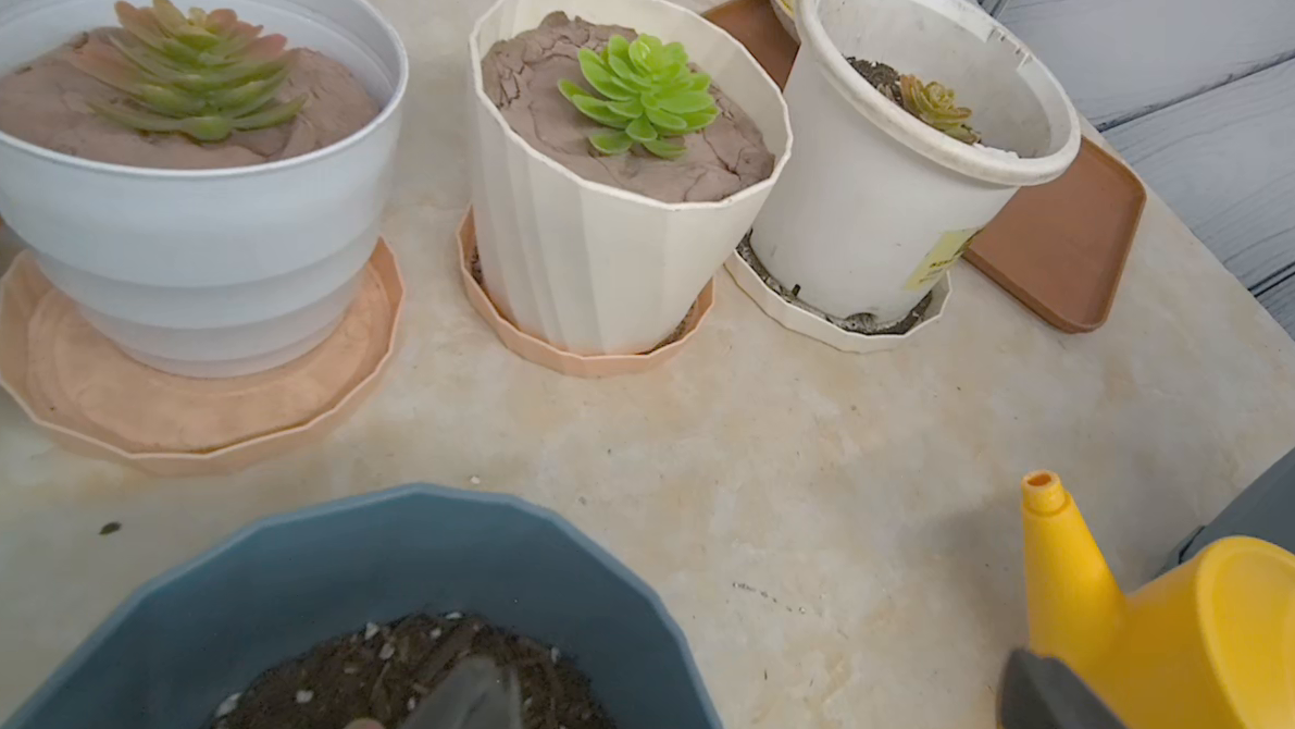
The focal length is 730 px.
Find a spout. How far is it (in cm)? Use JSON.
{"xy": [1073, 594], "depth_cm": 27.7}
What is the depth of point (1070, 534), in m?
0.279
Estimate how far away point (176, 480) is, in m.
0.267
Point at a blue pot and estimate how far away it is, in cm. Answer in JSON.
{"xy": [391, 554], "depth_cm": 18.7}
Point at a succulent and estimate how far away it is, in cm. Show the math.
Pixel: (196, 69)
Edge pixels: (175, 132), (202, 10)
Size in the image = √((202 - 175)² + (132 - 10)²) = 125 px
True size ≈ 4.0 cm
Distance = focal length × true size / size in the image = 730 × 4.0 / 125 = 23.4 cm
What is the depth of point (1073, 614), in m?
0.278
